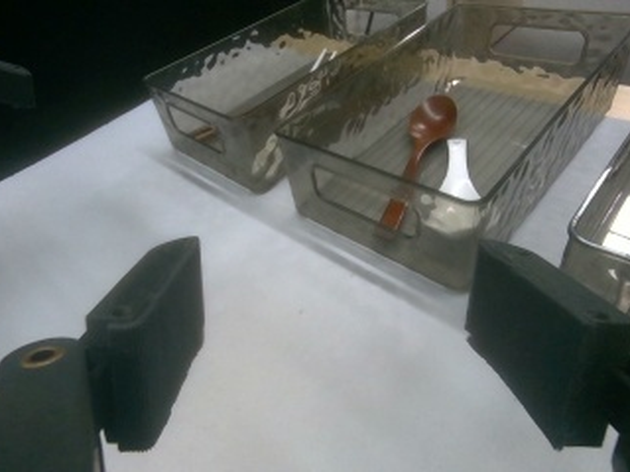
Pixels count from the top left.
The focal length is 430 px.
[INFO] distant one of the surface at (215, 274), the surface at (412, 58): surface at (412, 58)
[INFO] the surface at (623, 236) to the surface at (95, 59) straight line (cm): 63.3
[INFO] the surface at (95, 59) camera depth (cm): 57.8
